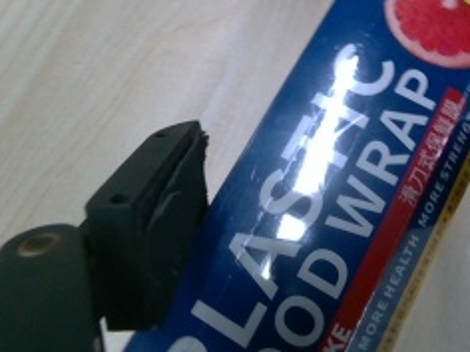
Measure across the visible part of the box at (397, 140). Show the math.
Actual span: about 4.3 cm
Opposite edges: (290, 78), (467, 181)
Span in pixels = sqrt((467 - 290)^2 + (181 - 78)^2) = 205 px
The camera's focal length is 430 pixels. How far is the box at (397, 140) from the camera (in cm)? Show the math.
Depth = focal length * actual span / span in pixels = 430 * 4.3 / 205 = 9.0 cm
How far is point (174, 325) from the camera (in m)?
0.080
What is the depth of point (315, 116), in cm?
8.7
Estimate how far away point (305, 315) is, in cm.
8.2
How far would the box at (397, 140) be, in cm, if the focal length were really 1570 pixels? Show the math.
Depth = focal length * actual span / span in pixels = 1570 * 4.3 / 205 = 32.9 cm
